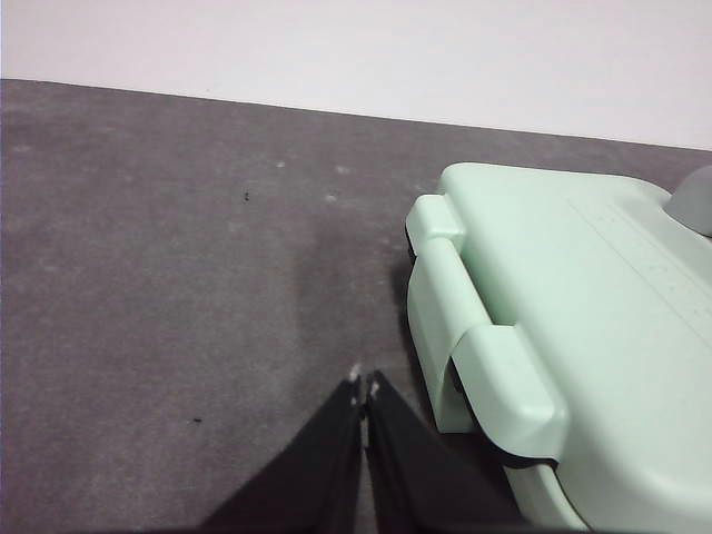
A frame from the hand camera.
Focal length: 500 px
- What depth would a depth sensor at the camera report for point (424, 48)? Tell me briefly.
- From the lens, point (424, 48) is about 0.653 m away.
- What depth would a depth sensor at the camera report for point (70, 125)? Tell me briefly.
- From the lens, point (70, 125) is about 0.519 m away.
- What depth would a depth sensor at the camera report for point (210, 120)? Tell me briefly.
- From the lens, point (210, 120) is about 0.594 m away.
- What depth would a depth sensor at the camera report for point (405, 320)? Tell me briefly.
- From the lens, point (405, 320) is about 0.333 m away.
